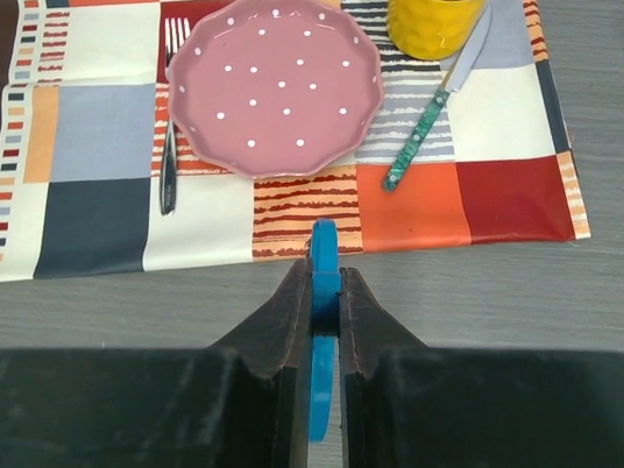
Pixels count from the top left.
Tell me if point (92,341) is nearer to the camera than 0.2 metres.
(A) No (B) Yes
(A) No
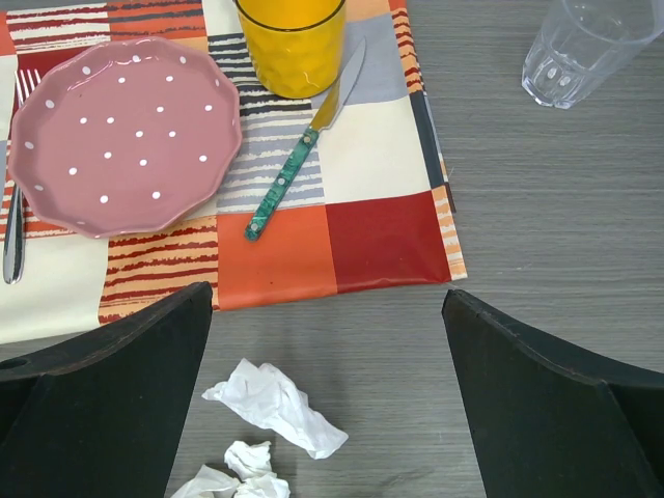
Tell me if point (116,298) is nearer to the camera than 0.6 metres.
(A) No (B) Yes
(B) Yes
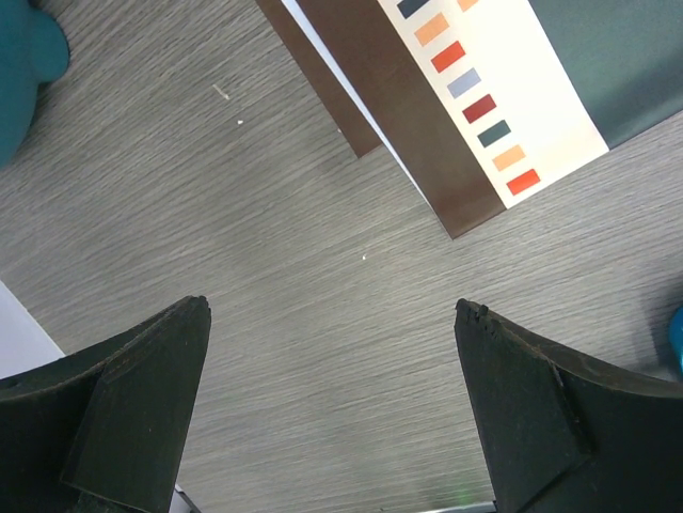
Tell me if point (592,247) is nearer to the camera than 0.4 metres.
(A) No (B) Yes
(B) Yes
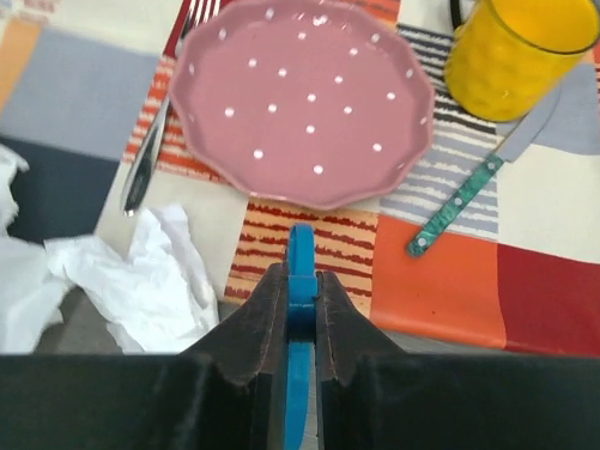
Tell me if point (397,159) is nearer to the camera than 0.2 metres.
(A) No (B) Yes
(A) No
